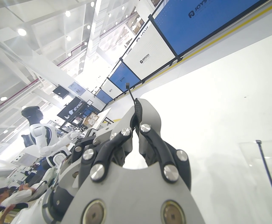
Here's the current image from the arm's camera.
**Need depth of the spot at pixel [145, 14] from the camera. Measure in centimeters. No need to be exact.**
629 cm

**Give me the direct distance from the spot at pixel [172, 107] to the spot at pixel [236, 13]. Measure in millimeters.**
2173 mm

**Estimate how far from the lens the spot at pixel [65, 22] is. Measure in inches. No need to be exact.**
192 in

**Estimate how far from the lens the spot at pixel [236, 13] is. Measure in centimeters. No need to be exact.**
140 cm

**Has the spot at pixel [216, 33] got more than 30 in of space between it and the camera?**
yes

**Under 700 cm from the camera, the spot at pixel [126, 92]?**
yes

